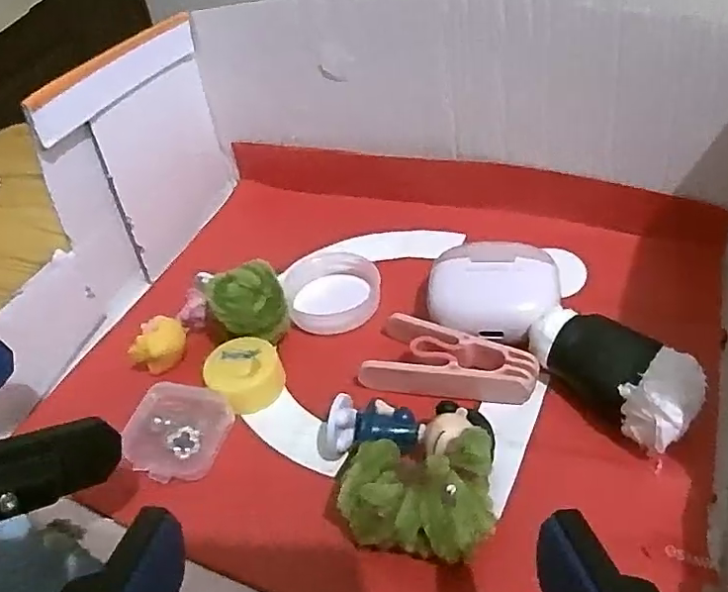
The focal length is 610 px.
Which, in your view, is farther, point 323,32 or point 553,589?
point 323,32

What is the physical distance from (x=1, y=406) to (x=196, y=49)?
7.74 inches

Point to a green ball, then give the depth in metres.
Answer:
[248,298], 0.225 metres

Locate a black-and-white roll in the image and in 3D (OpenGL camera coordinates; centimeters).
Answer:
(624, 367), at (8.5, -2.2, -18.5)

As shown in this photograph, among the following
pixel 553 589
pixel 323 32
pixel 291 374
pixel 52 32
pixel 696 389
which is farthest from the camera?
pixel 52 32

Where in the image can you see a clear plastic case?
(176, 434)

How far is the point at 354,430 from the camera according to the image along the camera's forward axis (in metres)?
0.190

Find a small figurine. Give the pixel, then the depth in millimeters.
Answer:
(392, 424), 184 millimeters

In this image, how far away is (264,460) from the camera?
0.653 ft

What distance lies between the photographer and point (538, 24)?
0.225 m

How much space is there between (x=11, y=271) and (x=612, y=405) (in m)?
0.343

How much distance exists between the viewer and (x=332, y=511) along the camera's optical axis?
0.594 ft

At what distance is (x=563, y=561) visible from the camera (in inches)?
3.70

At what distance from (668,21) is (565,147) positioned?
7.4 centimetres

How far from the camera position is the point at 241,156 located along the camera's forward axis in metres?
0.325

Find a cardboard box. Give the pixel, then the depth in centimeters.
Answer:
[560, 55], 22.9 centimeters

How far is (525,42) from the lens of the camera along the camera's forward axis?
0.761ft

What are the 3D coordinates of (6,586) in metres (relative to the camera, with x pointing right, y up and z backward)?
(-0.128, -0.100, -0.171)

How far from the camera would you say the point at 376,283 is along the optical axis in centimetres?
25.4

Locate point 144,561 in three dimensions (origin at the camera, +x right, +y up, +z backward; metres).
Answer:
(-0.036, -0.043, -0.088)

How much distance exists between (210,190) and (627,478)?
0.254 meters

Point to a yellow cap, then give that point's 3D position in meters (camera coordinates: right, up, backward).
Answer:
(245, 372), at (-0.043, -0.027, -0.216)

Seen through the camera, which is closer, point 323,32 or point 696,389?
point 696,389
